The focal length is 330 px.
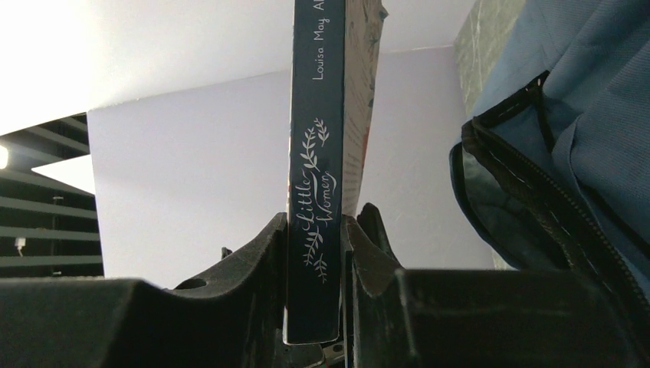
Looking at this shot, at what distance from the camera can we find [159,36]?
564 mm

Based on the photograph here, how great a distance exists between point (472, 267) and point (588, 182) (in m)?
0.557

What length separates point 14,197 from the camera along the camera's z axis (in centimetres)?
176.9

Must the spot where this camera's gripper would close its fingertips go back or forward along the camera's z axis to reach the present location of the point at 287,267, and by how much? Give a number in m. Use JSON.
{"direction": "back", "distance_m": 0.023}

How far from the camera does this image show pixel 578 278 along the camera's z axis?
0.034m

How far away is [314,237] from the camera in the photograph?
129 millimetres

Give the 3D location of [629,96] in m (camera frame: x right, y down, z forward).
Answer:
(0.134, -0.038, 0.148)

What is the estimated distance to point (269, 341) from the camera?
0.090m

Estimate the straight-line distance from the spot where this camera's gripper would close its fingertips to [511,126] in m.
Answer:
0.168

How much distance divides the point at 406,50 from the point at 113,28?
22.11 inches

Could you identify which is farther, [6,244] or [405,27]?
[6,244]

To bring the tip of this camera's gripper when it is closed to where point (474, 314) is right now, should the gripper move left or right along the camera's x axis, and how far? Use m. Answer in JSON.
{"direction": "right", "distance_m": 0.019}

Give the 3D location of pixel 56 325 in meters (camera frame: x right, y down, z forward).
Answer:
(-0.025, 0.013, 0.030)

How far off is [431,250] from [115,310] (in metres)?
0.708

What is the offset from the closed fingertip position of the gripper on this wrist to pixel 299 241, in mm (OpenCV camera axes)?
(-7, 4, -21)

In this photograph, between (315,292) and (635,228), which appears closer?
(315,292)

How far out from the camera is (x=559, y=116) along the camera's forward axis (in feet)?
0.706

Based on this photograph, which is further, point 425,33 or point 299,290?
point 425,33

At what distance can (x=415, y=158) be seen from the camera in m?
0.715

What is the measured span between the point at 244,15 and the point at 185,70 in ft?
0.723

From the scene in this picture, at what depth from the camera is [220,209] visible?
0.744 metres

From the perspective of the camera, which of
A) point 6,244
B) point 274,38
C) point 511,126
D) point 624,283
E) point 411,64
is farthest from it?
point 6,244

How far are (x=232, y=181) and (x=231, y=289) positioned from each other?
0.712 metres

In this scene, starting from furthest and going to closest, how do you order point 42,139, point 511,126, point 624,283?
1. point 42,139
2. point 511,126
3. point 624,283

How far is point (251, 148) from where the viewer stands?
2.466ft

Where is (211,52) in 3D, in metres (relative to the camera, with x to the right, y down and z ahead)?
(-0.229, -0.250, 0.637)

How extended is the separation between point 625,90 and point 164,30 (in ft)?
2.012
